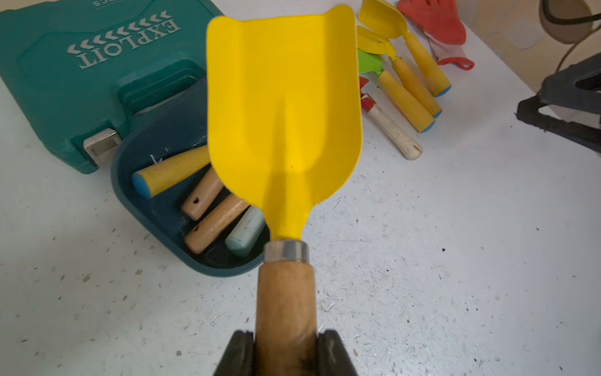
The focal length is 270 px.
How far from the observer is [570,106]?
194 mm

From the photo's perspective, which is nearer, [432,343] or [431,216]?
[432,343]

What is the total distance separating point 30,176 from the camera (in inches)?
10.46

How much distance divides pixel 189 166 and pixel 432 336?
1.004ft

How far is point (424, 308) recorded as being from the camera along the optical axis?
30.7 cm

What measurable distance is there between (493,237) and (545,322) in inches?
3.98

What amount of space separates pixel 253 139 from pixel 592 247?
52.0cm

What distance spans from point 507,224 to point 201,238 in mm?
397

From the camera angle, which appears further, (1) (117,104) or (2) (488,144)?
(2) (488,144)

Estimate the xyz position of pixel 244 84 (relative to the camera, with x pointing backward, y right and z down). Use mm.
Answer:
(-120, -26, -43)

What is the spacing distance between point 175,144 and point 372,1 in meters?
0.395

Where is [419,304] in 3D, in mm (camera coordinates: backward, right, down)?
(-309, 131, 121)

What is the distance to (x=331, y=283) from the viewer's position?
0.968ft

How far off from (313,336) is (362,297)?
0.227 metres

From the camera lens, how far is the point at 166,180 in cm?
25.3

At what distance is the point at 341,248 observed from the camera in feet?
1.029

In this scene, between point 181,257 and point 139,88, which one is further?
point 139,88

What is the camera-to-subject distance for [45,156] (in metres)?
0.278

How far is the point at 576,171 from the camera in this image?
46.0 cm

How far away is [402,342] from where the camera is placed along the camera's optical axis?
0.287 m

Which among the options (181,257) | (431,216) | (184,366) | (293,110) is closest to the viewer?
(293,110)

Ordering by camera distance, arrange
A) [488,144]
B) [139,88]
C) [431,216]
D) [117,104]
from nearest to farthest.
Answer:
[117,104] < [139,88] < [431,216] < [488,144]

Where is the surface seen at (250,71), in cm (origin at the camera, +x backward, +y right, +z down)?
(-12.2, -2.3, -4.9)
